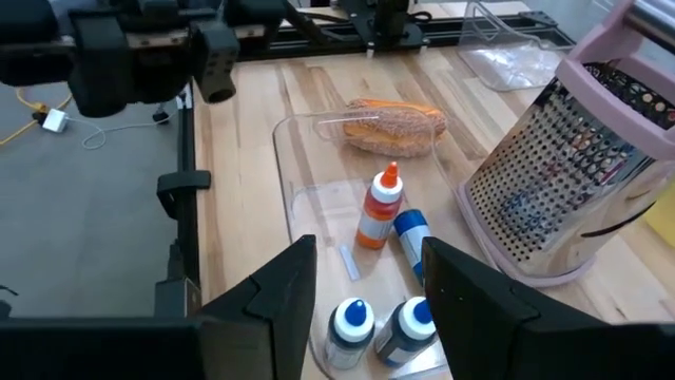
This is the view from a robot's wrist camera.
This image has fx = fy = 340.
required jaw opening for the sugared bun (inches) ... 2.9
the sugared bun long side (inches) ... 5.2
the sugared bun camera distance (inches) ... 17.6
